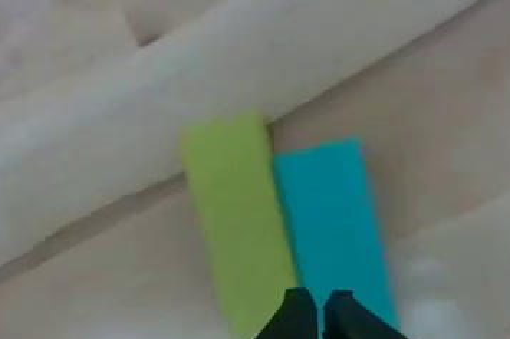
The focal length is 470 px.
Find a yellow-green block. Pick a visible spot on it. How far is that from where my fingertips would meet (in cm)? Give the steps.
Where the fingertips would meet: at (321, 309), depth ≈ 11.0 cm
Yellow-green block: at (224, 145), depth ≈ 13.0 cm
Forward = object depth − fingertip depth = 13.0 − 11.0 = 2.0 cm
Right of the fingertips ≈ -2.5 cm
Down from the fingertips ≈ -4.2 cm
Straight-line distance = √(forward² + right² + down²) = √(2.0² + (-2.5)² + (-4.2)²) = 5.3 cm
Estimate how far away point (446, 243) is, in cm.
14.1
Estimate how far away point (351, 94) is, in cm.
13.8
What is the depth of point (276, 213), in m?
0.131
